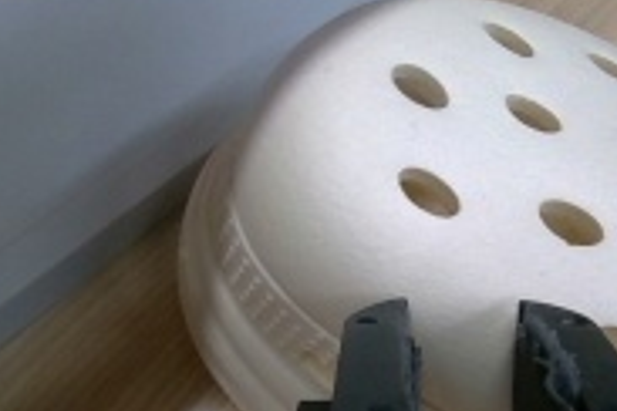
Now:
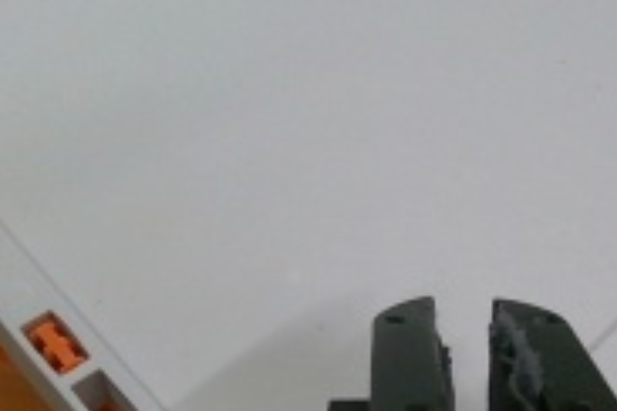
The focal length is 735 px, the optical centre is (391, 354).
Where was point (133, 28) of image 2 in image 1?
out of view
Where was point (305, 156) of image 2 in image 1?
out of view
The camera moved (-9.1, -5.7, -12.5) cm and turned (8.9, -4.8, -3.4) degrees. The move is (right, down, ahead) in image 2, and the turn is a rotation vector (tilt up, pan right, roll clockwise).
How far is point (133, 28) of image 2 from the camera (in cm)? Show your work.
Same point in image 1: out of view, so can't triangulate
Depth by eye ≈ 13.1 cm
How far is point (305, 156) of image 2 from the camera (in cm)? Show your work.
Same point in image 1: out of view, so can't triangulate
Depth by eye ≈ 12.4 cm
